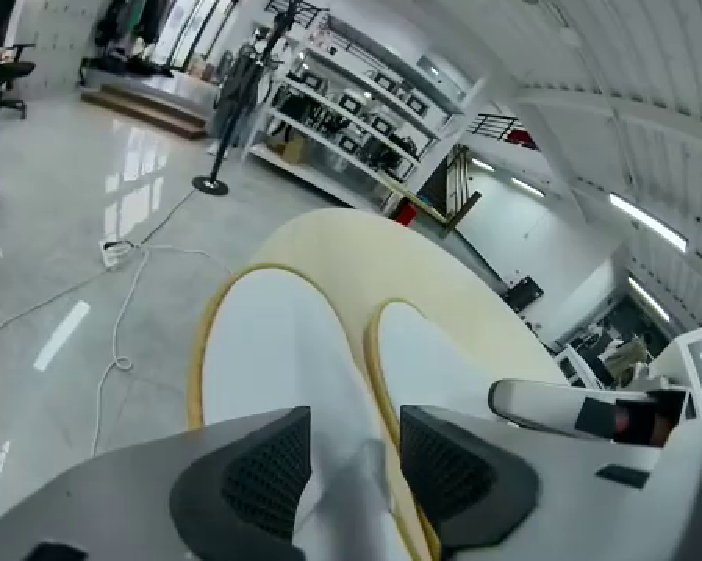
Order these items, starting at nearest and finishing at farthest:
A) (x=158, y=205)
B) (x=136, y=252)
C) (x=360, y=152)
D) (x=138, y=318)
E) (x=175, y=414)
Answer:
1. (x=175, y=414)
2. (x=138, y=318)
3. (x=136, y=252)
4. (x=158, y=205)
5. (x=360, y=152)

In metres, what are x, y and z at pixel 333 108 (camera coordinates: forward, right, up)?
(2.287, -0.195, 1.889)

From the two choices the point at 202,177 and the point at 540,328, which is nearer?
the point at 202,177

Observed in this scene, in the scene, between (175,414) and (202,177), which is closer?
(175,414)

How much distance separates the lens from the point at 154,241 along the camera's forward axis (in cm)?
106.6

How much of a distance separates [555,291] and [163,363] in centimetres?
595.9

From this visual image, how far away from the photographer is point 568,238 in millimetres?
4032

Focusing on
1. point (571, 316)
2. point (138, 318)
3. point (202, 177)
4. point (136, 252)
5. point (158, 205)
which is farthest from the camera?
point (571, 316)

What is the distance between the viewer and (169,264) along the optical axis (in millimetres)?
1032

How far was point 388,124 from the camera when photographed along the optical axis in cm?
254.9

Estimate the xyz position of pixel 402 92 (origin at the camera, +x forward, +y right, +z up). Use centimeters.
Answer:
(230.9, 57.9, 217.5)

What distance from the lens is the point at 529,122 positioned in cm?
274.9

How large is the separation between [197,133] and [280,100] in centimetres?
103.5

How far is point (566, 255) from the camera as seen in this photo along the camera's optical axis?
398.1 centimetres

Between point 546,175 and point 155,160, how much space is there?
646.4 centimetres

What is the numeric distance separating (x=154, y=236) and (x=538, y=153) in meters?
6.615

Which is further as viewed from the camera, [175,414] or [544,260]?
[544,260]

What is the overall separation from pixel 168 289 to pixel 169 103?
306.7cm

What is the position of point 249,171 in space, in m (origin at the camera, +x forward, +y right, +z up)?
(2.368, -1.109, 1.204)

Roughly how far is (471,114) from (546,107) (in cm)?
118.4

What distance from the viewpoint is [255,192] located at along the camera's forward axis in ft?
6.848

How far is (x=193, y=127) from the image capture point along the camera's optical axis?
7.301 ft

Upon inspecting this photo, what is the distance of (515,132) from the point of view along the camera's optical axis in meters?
5.049
